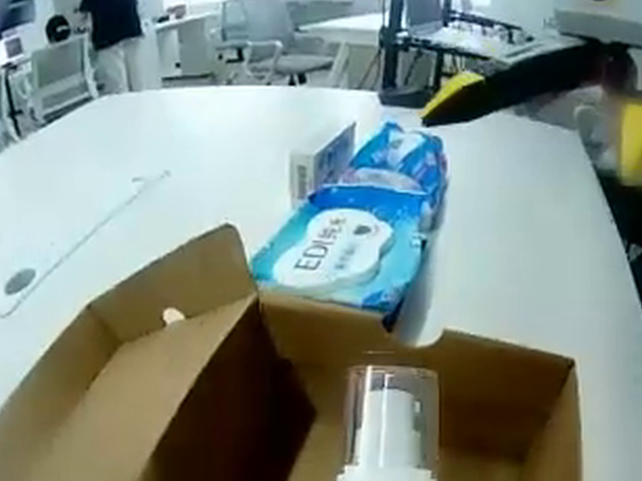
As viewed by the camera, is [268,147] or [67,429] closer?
[67,429]

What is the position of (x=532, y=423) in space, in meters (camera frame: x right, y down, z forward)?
(0.106, 0.089, 0.189)

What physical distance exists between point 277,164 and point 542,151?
1.300 feet

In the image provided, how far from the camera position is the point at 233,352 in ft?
0.625

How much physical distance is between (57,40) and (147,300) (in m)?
3.116

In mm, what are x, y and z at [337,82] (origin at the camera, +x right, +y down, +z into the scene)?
(71, -902, 2400)

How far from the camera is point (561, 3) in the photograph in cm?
22.3

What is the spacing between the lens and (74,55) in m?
2.532

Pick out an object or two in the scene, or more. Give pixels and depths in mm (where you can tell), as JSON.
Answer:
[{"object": "brown shoe box", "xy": [143, 475], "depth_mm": 132}, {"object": "small white carton", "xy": [316, 166], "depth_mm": 432}, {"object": "clear pump bottle", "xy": [383, 475]}]

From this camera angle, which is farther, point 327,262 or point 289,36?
point 289,36

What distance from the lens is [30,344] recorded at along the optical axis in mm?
313

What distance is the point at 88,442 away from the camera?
18.1cm

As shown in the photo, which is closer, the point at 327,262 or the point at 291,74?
the point at 327,262

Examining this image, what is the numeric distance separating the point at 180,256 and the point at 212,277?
24 mm

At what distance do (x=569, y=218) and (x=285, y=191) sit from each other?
32.2 centimetres

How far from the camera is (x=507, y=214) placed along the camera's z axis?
446 mm

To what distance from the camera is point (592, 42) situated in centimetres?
22.2

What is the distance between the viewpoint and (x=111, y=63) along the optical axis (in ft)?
9.459
